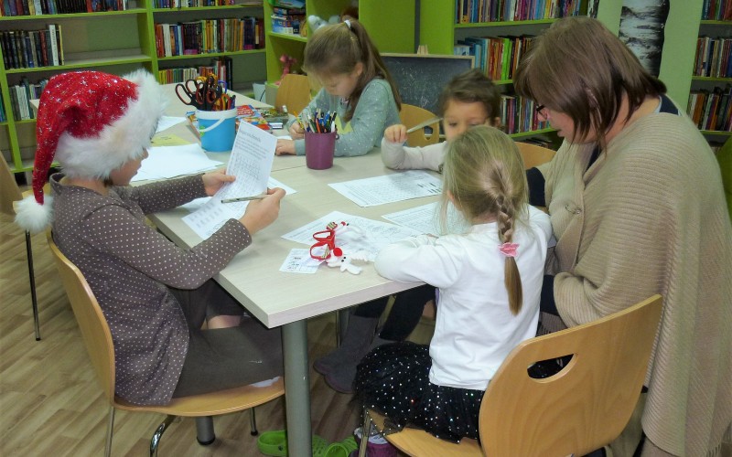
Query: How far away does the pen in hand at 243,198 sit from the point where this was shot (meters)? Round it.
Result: 2.21
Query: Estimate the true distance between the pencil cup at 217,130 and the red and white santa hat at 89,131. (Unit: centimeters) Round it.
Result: 78
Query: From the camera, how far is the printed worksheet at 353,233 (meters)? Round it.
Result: 2.08
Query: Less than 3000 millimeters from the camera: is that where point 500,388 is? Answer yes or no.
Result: Yes
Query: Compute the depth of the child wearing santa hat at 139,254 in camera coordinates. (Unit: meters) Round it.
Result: 1.91
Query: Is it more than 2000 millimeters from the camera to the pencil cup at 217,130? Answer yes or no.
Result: Yes
